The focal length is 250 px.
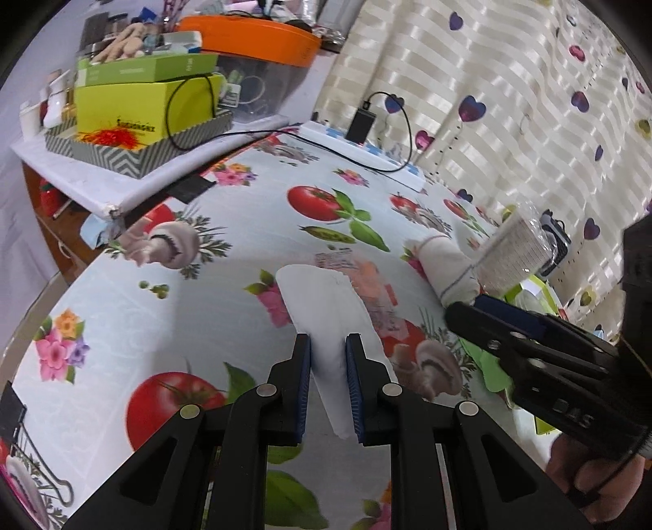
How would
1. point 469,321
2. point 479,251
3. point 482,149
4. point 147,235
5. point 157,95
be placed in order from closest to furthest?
point 469,321, point 147,235, point 157,95, point 479,251, point 482,149

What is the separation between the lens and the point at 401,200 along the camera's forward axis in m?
0.376

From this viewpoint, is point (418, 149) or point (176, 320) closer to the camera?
point (176, 320)

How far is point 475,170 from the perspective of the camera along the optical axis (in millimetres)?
481

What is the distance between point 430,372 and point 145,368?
0.206 m

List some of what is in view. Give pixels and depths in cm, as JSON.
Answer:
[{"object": "white folded cloth", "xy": [322, 298], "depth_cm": 13.5}]

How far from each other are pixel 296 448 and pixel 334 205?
25.0 centimetres

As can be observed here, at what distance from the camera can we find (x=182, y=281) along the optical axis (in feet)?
0.524

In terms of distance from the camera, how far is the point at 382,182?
398mm

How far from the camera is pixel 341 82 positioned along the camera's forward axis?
442mm

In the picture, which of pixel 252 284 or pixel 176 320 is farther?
pixel 252 284

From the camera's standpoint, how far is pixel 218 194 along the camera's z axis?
0.235m

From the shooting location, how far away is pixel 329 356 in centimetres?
11.5

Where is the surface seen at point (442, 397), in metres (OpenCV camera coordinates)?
(0.094, 0.097, 0.169)

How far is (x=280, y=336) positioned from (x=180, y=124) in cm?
33.3

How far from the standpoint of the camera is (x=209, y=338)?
0.143 metres

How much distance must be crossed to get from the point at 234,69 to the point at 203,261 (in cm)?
41.9

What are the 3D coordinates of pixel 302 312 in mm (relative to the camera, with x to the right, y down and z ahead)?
(-12, 18, 128)
